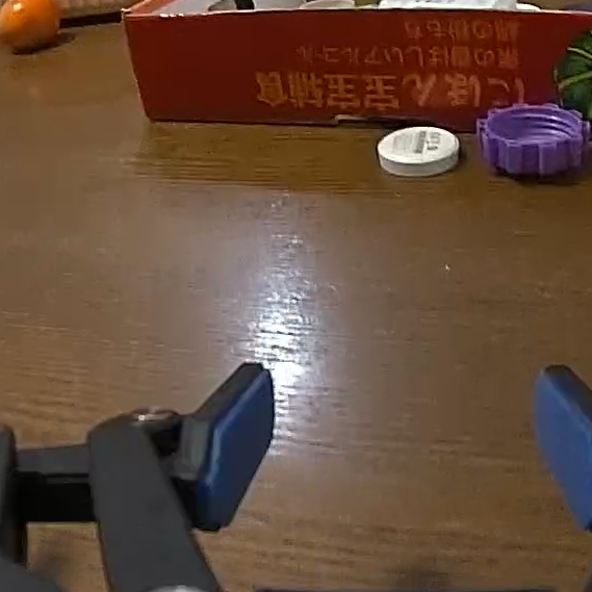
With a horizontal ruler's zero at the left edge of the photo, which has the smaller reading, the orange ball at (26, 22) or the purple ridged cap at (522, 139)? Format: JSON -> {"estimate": "the orange ball"}
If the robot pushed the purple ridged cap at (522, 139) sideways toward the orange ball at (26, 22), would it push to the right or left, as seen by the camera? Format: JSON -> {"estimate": "left"}
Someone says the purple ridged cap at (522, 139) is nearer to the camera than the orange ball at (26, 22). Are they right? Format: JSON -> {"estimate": "yes"}
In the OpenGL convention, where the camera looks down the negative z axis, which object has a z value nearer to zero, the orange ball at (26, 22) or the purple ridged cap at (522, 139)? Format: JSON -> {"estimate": "the purple ridged cap"}
